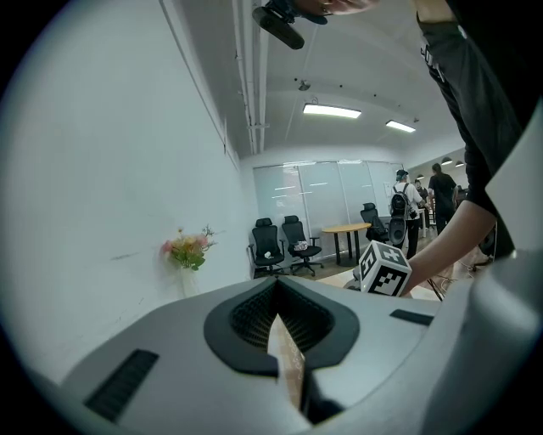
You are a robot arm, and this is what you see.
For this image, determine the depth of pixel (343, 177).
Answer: approximately 2.93 meters
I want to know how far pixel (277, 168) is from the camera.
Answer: approximately 2.83 meters
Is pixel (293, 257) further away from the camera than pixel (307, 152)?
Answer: no
